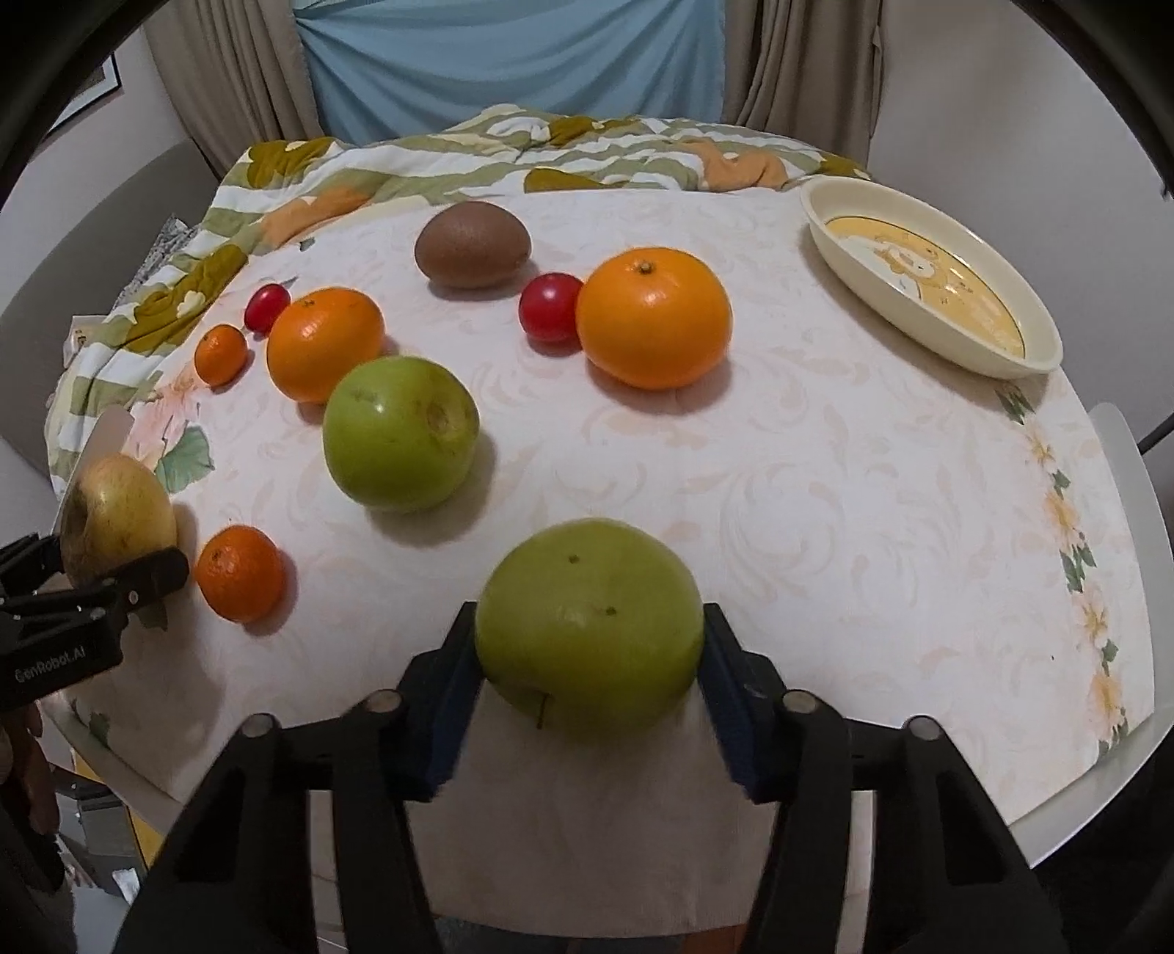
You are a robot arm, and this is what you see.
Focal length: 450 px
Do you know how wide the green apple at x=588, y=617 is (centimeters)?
Approximately 4.9cm.
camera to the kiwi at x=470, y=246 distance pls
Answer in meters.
Approximately 0.188m.
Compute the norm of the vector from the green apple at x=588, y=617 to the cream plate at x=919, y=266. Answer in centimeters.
Approximately 32.5cm.
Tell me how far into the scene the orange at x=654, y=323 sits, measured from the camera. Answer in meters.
Approximately 0.140m.
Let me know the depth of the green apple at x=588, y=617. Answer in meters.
Approximately 0.084m.
